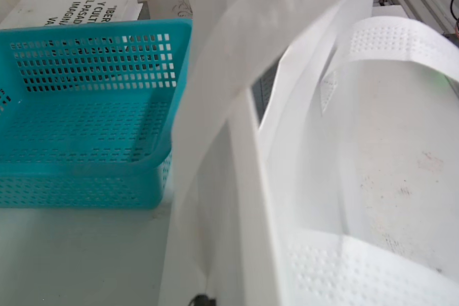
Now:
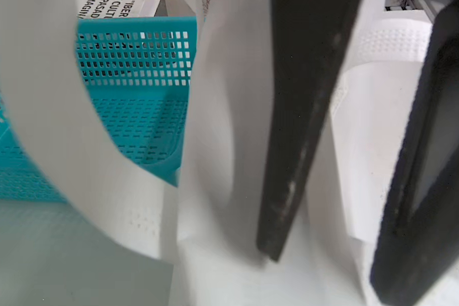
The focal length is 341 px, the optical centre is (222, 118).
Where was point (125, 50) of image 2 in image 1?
[108, 54]
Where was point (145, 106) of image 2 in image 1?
[130, 109]
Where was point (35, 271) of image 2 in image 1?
[22, 276]
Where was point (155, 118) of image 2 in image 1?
[139, 121]
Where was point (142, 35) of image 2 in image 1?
[124, 38]
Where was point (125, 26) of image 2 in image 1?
[108, 30]
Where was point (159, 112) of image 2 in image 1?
[144, 114]
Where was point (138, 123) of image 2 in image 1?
[123, 126]
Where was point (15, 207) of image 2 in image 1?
[1, 214]
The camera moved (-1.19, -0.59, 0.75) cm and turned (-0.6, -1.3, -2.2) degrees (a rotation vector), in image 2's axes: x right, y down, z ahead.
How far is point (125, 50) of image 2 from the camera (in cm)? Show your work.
Match in image 1: (108, 54)
Lens distortion: small, but non-square pixels can throw off triangulation
Depth ~ 50.3 cm
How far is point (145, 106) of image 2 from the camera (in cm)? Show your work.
Match in image 1: (130, 109)
Lens distortion: small
With the camera's turn undone = (130, 109) rotated by (0.6, 1.3, 2.2) degrees = (139, 102)
Disparity in x = 139 - 145 = -6 px, too small to triangulate
Depth ~ 50.5 cm
